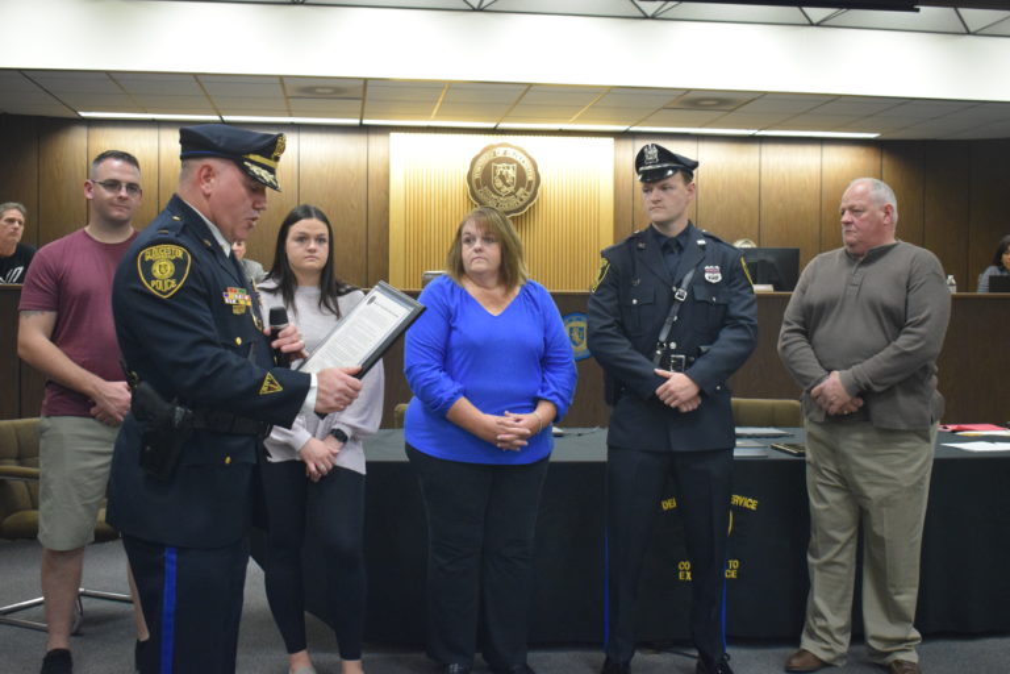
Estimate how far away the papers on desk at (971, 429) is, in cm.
390.0
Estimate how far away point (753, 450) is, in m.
3.336
